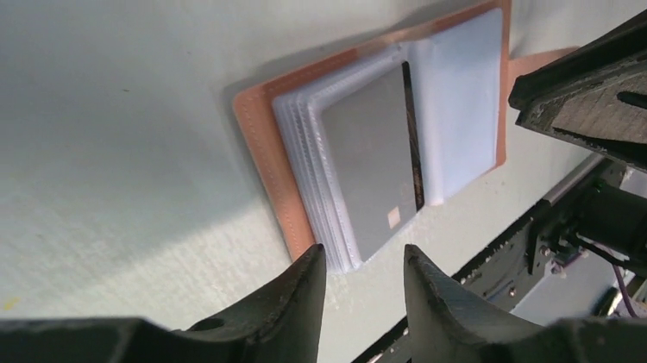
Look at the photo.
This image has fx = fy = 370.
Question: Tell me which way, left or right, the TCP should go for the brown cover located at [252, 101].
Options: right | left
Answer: left

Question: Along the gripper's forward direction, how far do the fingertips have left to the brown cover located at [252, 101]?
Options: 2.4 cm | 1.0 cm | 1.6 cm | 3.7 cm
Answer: 3.7 cm

